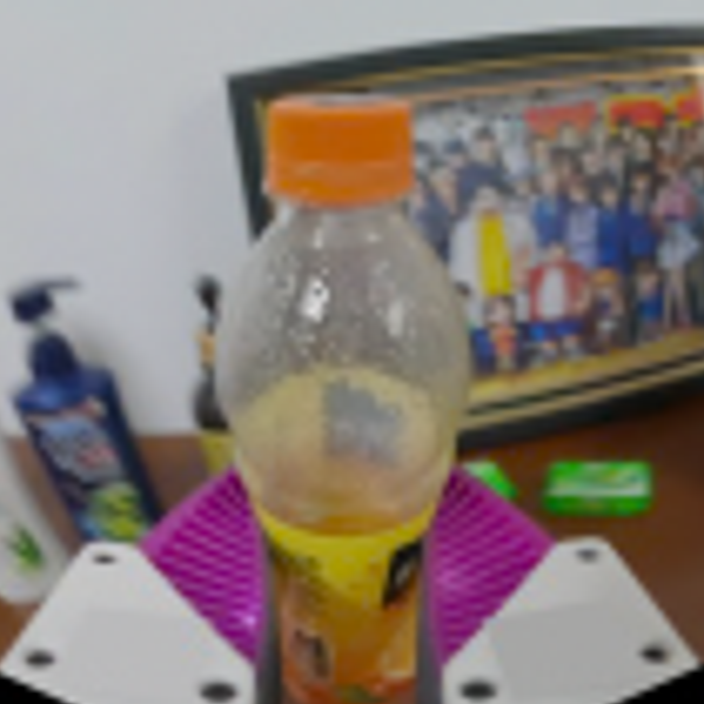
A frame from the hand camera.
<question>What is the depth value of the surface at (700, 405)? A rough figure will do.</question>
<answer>About 51 cm</answer>
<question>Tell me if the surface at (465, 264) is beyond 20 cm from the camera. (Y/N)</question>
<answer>Y</answer>
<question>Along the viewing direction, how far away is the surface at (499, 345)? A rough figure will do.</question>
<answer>About 50 cm</answer>
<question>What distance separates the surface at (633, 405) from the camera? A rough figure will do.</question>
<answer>About 52 cm</answer>
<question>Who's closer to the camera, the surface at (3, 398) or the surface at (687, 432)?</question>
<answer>The surface at (687, 432)</answer>
